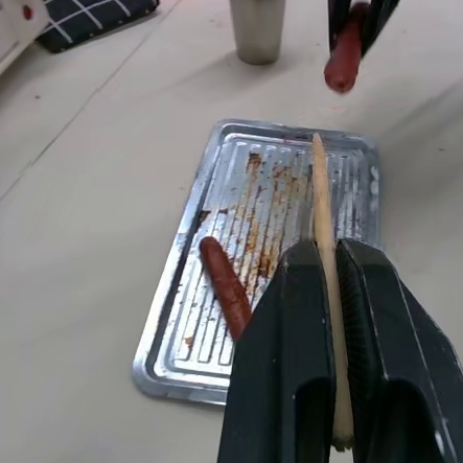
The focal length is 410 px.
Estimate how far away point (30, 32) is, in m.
0.385
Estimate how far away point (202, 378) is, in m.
0.226
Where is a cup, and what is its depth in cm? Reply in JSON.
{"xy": [256, 15], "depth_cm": 37.6}
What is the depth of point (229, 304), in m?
0.239
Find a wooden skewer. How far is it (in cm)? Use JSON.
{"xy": [321, 226], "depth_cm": 10.3}
